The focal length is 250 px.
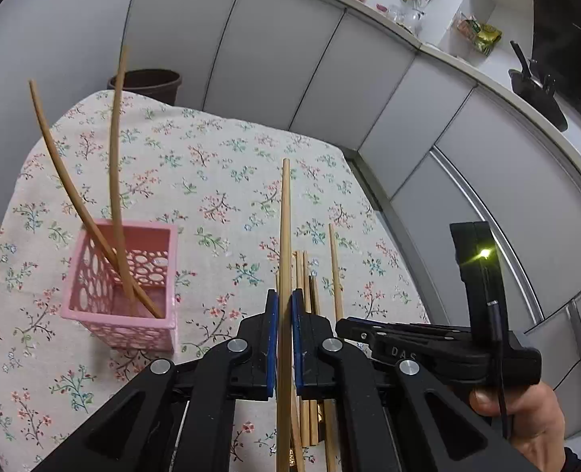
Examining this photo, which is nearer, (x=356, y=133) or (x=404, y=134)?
(x=404, y=134)

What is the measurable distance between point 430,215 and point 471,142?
31.5 centimetres

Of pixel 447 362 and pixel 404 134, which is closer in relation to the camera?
pixel 447 362

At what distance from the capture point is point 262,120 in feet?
3.272

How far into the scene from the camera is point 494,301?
10.9 centimetres

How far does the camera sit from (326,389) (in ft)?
0.212

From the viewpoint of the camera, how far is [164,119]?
0.393 m

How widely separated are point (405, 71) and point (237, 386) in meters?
1.265

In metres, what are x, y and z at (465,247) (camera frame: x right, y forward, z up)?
(0.111, 0.129, -0.007)

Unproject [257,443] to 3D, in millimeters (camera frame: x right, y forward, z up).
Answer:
(-29, 164, -188)

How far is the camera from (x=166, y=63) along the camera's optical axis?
2.244 feet

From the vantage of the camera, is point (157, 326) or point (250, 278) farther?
point (250, 278)

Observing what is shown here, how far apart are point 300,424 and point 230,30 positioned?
1061 mm

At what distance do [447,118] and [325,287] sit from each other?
0.837 metres

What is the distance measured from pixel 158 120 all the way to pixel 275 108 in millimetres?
691

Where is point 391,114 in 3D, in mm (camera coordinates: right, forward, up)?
(471, 986, 565)

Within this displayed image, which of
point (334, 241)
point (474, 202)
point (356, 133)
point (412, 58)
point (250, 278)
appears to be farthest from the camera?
point (356, 133)

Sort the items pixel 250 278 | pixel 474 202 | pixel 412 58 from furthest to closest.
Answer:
pixel 412 58 > pixel 474 202 > pixel 250 278

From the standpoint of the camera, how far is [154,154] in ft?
1.094

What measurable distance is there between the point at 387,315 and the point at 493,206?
0.579 meters

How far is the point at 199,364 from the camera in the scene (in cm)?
6.6

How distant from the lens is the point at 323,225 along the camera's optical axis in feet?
1.248

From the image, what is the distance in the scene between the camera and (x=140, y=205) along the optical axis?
27.1cm
